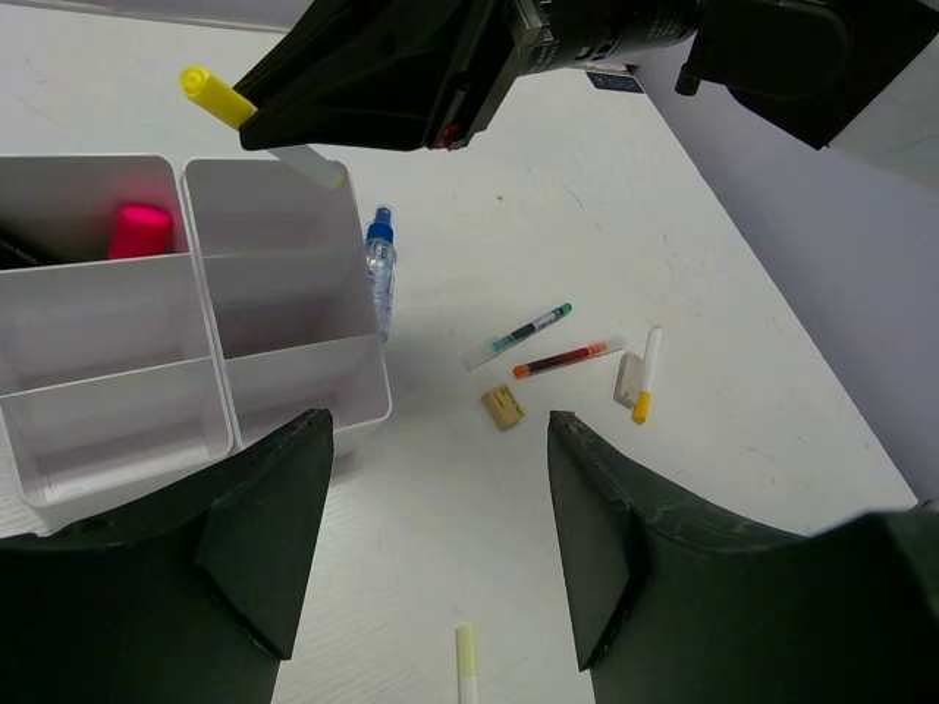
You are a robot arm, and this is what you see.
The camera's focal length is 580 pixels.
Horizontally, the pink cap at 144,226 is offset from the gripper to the left.
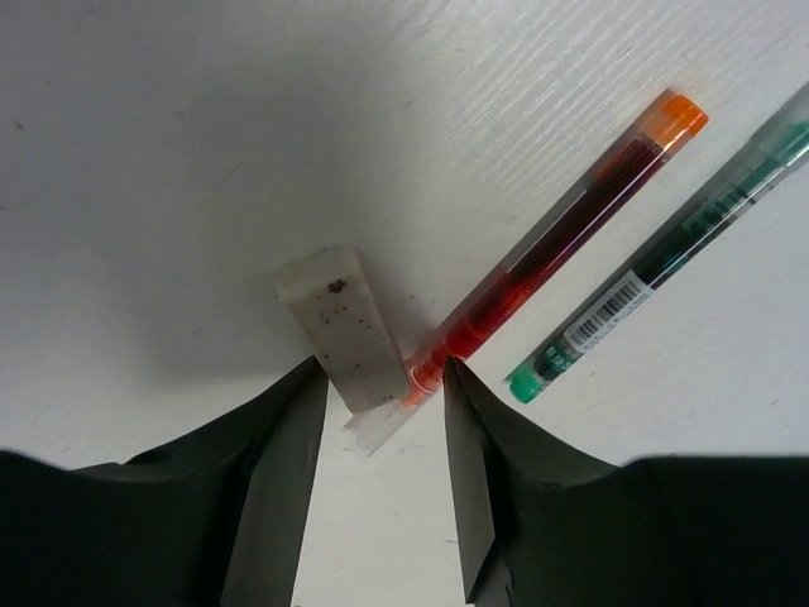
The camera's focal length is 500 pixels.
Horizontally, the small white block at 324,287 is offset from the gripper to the left.
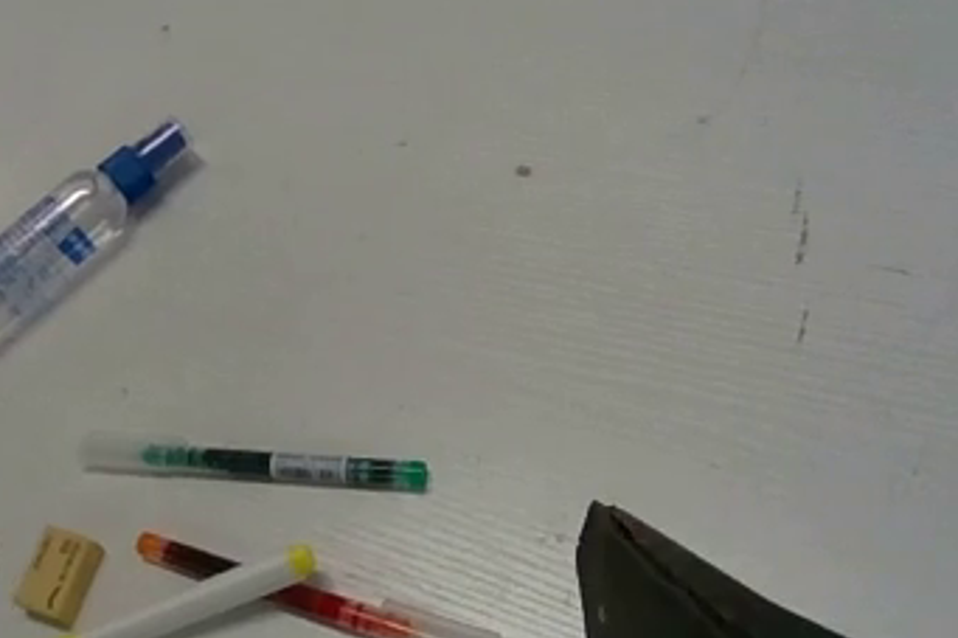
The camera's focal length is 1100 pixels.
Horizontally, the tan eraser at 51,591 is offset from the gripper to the left.
